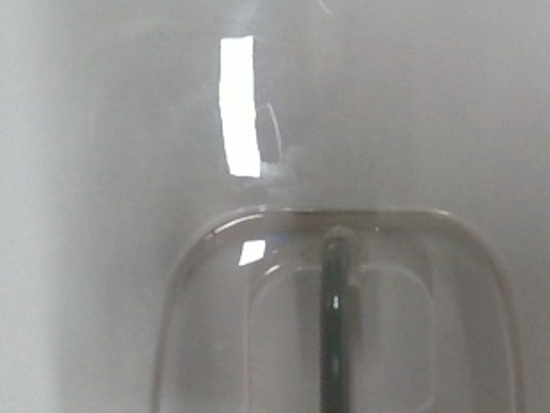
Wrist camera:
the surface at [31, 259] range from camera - 19.3 centimeters
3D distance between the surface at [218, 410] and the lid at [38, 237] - 6.8 centimeters
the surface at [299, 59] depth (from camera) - 18.8 centimeters
